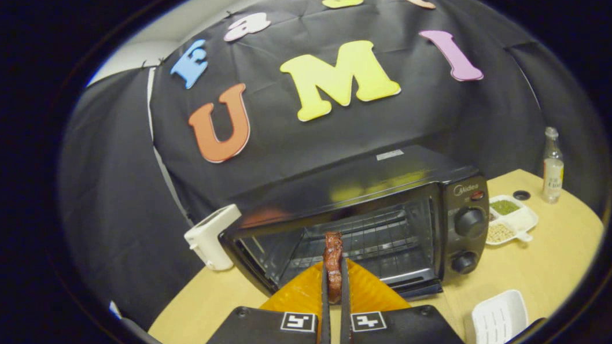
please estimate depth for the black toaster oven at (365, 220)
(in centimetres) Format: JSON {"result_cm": 38.3}
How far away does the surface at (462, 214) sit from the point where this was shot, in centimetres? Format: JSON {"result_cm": 12.7}
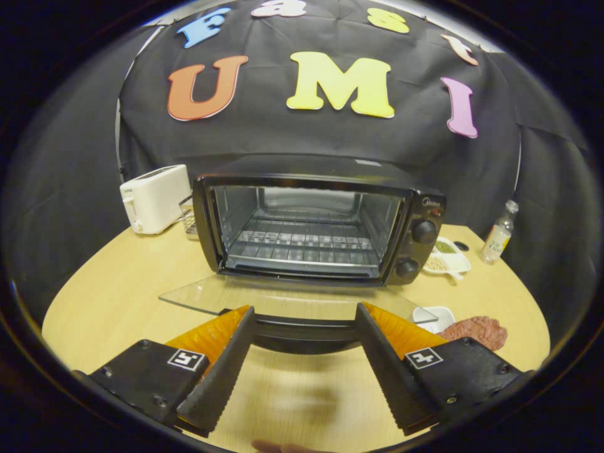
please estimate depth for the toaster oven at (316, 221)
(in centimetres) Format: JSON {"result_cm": 44.9}
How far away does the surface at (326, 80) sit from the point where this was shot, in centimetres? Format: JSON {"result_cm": 47.3}
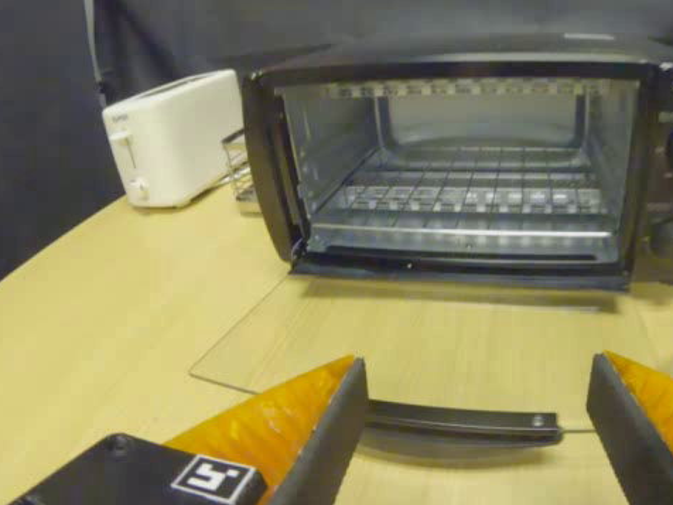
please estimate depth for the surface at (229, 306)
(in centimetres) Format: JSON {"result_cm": 39.0}
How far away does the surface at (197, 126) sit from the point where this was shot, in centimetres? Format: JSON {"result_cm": 58.8}
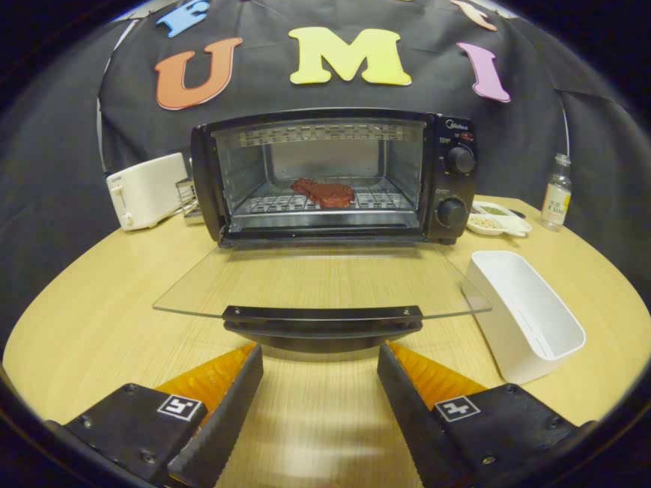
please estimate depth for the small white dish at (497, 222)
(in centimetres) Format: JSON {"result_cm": 34.3}
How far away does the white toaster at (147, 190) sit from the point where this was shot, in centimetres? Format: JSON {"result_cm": 40.1}
